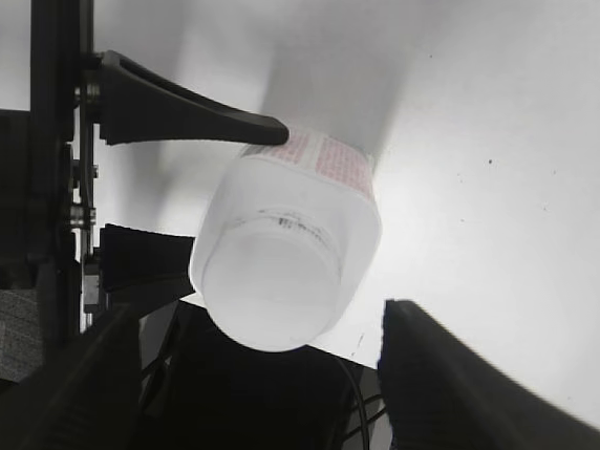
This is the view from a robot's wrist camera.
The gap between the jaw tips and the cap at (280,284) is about 2.3 centimetres.
